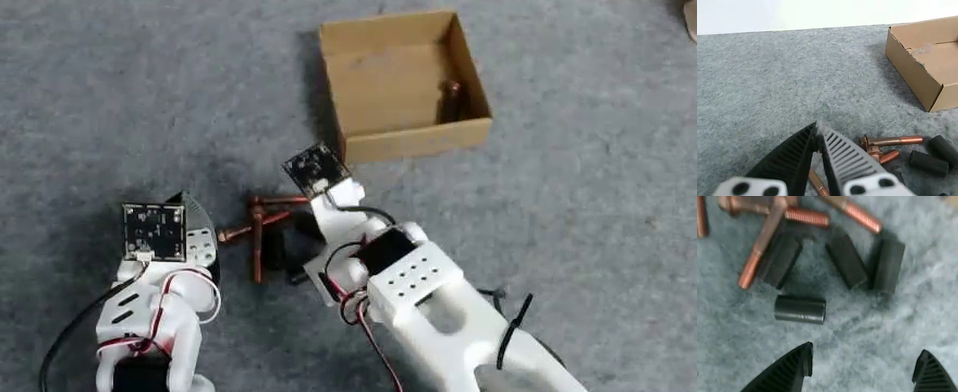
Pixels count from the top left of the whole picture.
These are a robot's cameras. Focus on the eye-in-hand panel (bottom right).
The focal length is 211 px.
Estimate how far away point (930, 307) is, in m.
0.152
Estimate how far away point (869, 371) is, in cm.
15.8
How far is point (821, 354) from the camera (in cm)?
15.9
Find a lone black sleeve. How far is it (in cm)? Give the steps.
Location: (800, 309)
Edges: (774, 306), (825, 311)
Size in pixels = sqrt((825 - 774)**2 + (311 - 306)**2) = 51 px
Actual size ~ 3.5 cm
Depth = focal length * actual size / size in pixels = 211 * 3.5 / 51 = 14.5 cm
